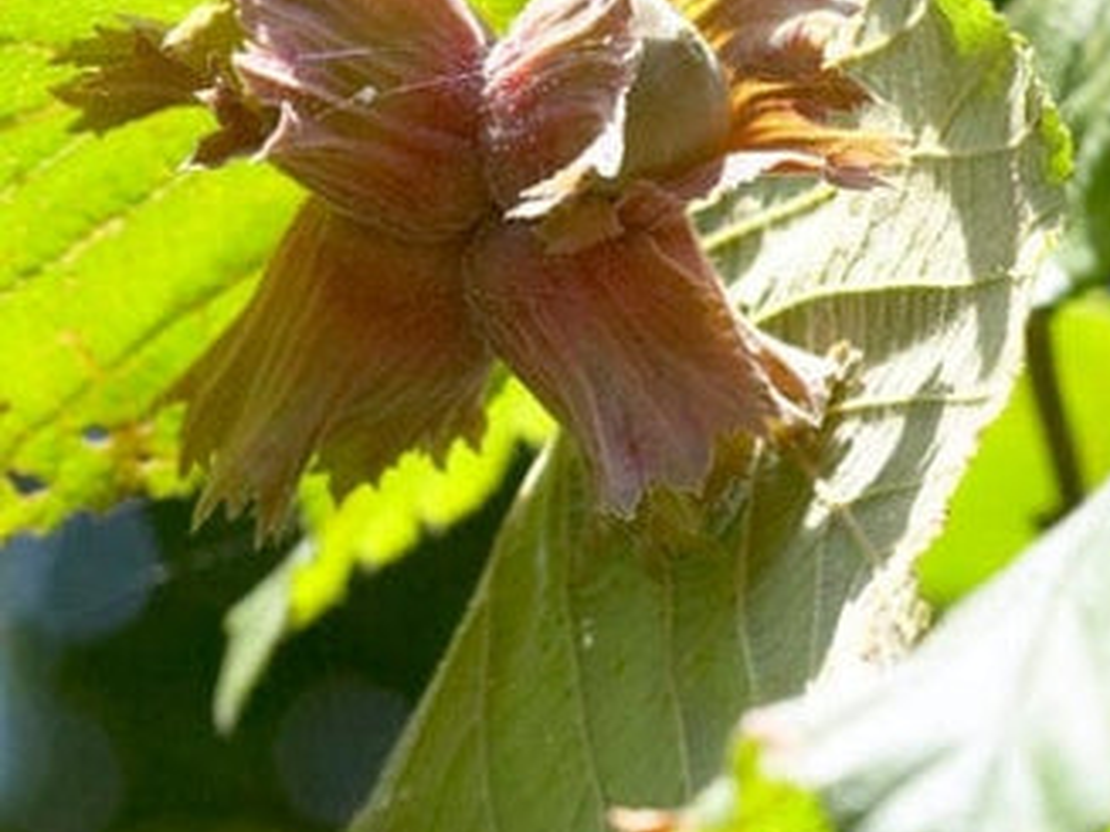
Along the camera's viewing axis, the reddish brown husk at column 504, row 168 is 41 centimeters out.
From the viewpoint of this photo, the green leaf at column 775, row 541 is 42 centimeters away.
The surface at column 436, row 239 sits 41 centimeters from the camera.
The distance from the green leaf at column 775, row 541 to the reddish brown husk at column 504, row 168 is 4 centimeters.
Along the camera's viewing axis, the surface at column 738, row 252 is 44 centimeters out.
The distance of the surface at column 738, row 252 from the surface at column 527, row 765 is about 4 centimeters.
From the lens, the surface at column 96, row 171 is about 45 centimeters away.
